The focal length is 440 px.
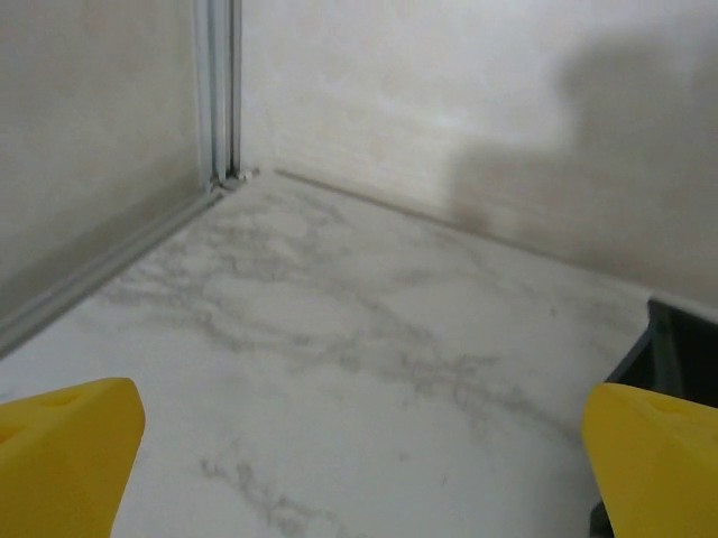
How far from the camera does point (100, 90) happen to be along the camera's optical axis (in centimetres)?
34.5

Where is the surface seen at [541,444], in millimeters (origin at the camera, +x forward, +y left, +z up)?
(273, -115, -111)

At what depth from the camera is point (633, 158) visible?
389 mm

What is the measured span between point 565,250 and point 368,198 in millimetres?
221

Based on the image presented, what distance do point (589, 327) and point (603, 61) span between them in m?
0.22

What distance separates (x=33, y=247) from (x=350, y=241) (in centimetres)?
25.7

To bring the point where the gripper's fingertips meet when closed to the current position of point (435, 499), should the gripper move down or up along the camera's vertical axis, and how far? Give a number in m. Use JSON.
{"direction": "down", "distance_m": 0.096}

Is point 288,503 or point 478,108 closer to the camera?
point 288,503

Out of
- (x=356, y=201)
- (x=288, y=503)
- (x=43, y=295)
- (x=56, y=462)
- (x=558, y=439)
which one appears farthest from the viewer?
(x=356, y=201)

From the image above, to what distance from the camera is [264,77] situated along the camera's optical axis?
0.47 meters

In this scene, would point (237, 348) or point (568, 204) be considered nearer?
point (237, 348)

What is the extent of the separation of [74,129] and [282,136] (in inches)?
8.63

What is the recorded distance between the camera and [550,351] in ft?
1.12

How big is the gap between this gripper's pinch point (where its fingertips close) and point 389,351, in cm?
22.5

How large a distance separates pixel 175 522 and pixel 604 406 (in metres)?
0.20

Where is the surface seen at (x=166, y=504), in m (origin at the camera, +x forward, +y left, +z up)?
(0.212, 0.093, -0.116)

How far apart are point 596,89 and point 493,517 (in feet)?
1.12

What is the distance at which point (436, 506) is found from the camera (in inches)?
9.15

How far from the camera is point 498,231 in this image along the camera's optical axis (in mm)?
476

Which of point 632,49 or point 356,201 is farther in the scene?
point 356,201

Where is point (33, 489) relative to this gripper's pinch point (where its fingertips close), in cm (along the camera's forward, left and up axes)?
(-2.9, 5.0, -0.4)

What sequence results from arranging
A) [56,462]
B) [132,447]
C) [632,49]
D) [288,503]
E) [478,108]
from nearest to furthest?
[56,462], [132,447], [288,503], [632,49], [478,108]

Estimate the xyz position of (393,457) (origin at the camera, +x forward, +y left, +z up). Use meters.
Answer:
(0.251, -0.020, -0.109)

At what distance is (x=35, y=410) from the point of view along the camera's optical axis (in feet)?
0.25

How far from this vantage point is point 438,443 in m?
0.26

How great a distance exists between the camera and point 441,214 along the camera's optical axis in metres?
0.49

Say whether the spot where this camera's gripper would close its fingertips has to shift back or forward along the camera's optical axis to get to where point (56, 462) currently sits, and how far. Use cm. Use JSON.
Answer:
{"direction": "back", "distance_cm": 2.5}
